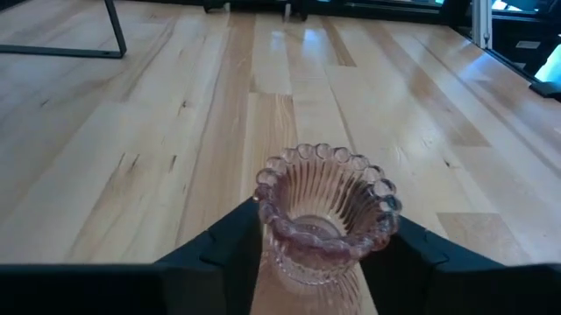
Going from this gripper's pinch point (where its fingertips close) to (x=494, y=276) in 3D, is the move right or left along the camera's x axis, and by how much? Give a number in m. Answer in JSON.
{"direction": "right", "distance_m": 0.022}

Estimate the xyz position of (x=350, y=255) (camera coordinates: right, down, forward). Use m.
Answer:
(0.017, 0.024, 0.072)

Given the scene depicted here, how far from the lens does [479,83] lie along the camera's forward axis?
0.35m

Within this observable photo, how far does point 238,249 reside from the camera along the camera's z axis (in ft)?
0.23

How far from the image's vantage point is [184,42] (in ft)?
1.23

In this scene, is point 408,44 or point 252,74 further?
point 408,44

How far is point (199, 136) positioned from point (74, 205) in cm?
9.7

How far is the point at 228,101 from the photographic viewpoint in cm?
27.5

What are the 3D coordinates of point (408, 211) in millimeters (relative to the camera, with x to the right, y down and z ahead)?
(85, 34, 191)

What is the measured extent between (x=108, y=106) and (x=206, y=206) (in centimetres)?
15.3

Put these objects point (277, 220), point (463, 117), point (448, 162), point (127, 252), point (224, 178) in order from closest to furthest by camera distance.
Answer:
point (277, 220)
point (127, 252)
point (224, 178)
point (448, 162)
point (463, 117)

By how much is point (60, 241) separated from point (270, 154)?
141mm

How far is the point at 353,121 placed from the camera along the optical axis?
267 millimetres

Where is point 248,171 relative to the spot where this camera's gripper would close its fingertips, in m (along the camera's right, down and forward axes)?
(-0.035, -0.011, 0.097)

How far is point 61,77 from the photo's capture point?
0.28 meters

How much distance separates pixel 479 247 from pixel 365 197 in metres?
0.14

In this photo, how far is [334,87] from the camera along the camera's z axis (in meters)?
0.31

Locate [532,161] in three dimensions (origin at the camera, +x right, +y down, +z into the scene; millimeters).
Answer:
(217, 1, 244)

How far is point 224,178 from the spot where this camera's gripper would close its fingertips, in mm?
103

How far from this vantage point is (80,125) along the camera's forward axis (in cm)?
23.1

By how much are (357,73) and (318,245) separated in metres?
0.32

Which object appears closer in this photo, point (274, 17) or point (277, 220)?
point (277, 220)

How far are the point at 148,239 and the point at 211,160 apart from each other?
72 mm

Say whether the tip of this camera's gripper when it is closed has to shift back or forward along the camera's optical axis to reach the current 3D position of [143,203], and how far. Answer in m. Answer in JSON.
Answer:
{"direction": "forward", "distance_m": 0.069}

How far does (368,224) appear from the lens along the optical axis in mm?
86

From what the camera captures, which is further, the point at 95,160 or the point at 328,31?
the point at 328,31

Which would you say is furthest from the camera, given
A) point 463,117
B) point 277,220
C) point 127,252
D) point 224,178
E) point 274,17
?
point 274,17
